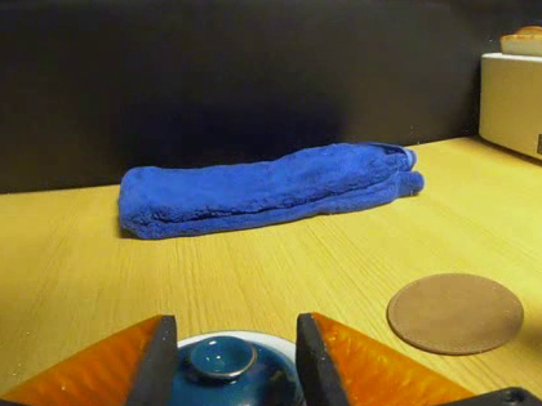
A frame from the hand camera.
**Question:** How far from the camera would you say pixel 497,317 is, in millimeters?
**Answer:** 228 millimeters, roughly.

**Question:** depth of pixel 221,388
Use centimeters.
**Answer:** Roughly 13.2 centimeters.

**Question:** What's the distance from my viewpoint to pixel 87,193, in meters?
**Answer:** The depth is 0.494 meters.

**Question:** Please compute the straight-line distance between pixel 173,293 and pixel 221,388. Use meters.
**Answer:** I'd say 0.177 meters.

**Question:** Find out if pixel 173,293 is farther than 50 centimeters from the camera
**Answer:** nope

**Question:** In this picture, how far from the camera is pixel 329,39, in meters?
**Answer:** The depth is 0.447 meters.

